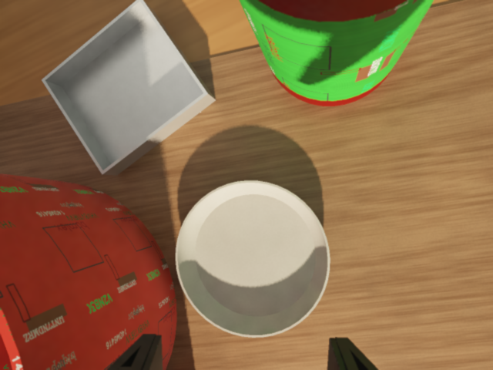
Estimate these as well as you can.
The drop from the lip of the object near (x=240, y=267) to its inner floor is 11 millimeters.
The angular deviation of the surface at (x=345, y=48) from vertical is 0°.
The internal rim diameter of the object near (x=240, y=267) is 77 millimeters.
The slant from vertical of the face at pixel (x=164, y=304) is 4°.
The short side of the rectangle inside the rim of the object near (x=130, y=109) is 61 millimeters.
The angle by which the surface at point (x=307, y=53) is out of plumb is 0°.
